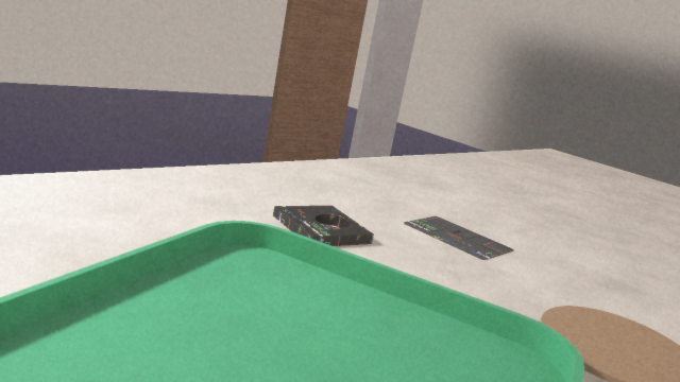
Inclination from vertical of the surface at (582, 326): 90°
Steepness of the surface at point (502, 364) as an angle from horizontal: 0°
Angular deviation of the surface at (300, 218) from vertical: 89°
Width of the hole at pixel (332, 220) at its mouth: 2.8 cm
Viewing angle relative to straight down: 74°
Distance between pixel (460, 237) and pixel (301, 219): 15.0 cm
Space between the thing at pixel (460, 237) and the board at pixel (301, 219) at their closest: 6.2 cm
